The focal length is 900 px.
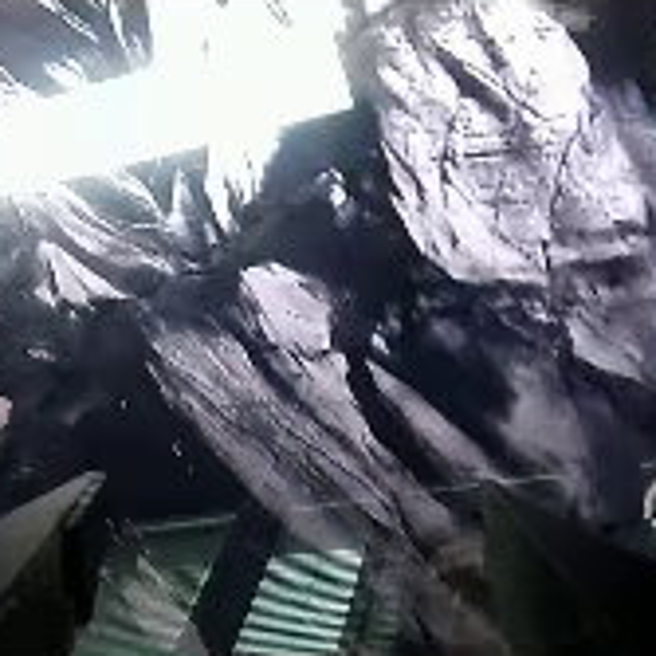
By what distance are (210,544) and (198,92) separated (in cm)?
17.5

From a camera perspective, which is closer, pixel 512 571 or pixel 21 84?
pixel 512 571

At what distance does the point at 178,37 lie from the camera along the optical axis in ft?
0.81

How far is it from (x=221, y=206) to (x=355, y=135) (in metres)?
0.05

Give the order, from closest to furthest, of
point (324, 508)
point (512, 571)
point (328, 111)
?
point (512, 571) → point (328, 111) → point (324, 508)

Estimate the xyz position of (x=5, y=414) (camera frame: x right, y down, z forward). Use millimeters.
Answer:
(-122, 33, 334)

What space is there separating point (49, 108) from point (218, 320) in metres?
0.08

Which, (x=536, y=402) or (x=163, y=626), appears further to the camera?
(x=163, y=626)

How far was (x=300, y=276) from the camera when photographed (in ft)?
0.91

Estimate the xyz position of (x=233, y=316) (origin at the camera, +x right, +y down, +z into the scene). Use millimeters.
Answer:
(-31, -4, 291)

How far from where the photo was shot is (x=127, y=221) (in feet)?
0.93

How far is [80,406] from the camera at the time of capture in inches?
12.77

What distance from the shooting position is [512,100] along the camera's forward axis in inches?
9.37

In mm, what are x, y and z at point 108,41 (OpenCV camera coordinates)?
(-61, -80, 253)

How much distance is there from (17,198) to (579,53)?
0.17 m

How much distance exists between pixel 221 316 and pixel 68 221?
0.06 metres

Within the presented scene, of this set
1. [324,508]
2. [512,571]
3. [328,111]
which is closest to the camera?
[512,571]

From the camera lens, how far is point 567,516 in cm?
30.0

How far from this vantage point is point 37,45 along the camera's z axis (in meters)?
0.26

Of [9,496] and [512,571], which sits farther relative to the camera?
[9,496]

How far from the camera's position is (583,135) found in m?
0.24

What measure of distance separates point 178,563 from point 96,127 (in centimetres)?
17.6

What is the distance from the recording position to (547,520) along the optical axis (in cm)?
14.5
